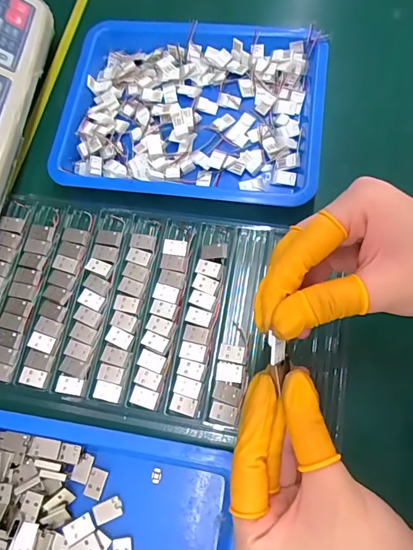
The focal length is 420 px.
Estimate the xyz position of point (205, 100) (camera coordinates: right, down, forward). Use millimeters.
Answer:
(-1, -155, 371)

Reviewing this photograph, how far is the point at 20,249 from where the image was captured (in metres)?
0.340

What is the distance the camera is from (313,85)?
0.359 m

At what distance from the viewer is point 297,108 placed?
1.193 feet

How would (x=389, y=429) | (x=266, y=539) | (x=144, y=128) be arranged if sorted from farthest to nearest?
(x=144, y=128) → (x=389, y=429) → (x=266, y=539)

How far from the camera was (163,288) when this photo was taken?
12.52 inches

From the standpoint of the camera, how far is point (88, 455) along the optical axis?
28.5cm

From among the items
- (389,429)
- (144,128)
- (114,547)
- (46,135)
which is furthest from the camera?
(46,135)

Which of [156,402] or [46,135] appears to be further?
[46,135]

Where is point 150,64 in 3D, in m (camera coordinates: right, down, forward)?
(-0.052, -0.194, 0.386)

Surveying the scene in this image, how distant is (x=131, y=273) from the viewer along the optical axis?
0.325 metres

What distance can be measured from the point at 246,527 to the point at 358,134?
315 mm

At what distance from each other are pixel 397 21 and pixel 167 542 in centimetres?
47.1

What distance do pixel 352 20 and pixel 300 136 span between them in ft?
0.495

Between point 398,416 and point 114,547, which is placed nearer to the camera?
point 114,547

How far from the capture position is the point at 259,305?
0.202 m

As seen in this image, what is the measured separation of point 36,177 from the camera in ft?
1.239

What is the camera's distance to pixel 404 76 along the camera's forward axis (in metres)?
0.381

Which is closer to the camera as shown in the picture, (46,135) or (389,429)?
(389,429)

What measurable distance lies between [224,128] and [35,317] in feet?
0.721

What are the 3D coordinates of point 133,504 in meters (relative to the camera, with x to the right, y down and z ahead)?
(-0.048, 0.151, 0.276)

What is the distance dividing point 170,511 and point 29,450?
0.101 metres

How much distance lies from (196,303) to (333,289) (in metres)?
0.134
